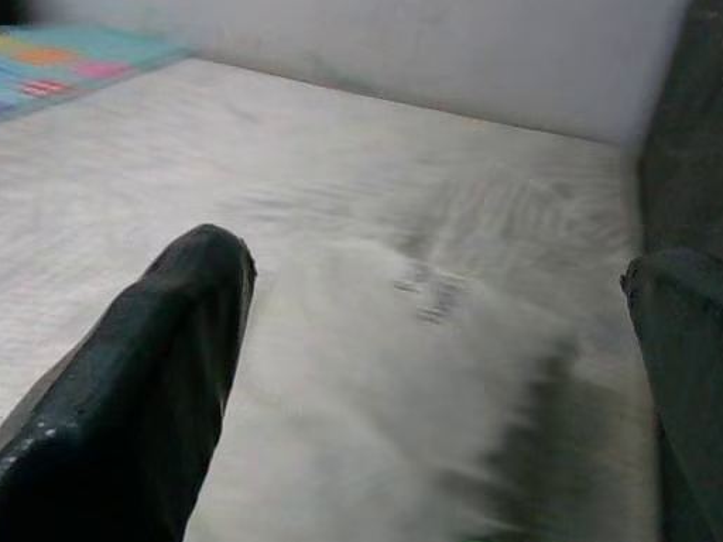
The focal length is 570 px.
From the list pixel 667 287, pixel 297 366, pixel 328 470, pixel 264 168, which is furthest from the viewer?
pixel 264 168

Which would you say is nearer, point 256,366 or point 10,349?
point 256,366

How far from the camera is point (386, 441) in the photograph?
39.2 centimetres

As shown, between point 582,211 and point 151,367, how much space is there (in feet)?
3.333

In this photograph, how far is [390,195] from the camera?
0.987 m

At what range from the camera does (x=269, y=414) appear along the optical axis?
0.404 m

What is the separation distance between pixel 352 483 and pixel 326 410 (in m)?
0.059

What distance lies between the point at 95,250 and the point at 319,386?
524 mm

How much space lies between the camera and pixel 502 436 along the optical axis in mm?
430

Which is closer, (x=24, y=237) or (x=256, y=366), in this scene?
(x=256, y=366)

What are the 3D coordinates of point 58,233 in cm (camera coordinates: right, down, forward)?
(-43.1, -5.5, 84.1)

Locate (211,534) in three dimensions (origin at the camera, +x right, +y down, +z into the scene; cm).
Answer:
(-8.4, 14.7, 33.4)

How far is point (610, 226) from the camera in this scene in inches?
37.22

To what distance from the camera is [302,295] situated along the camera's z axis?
1.770ft

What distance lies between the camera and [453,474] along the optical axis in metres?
0.387

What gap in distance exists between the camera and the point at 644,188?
99.7cm

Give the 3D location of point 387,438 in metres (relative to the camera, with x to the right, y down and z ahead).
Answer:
(0.019, 0.113, 0.394)

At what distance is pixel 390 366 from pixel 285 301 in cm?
13.0

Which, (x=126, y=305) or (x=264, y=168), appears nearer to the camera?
(x=126, y=305)

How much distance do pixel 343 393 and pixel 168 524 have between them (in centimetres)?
35.6

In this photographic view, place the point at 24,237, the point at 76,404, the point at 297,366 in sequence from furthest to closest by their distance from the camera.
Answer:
the point at 24,237, the point at 297,366, the point at 76,404

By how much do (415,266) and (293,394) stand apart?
22.1 centimetres

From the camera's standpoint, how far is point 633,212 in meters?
0.987
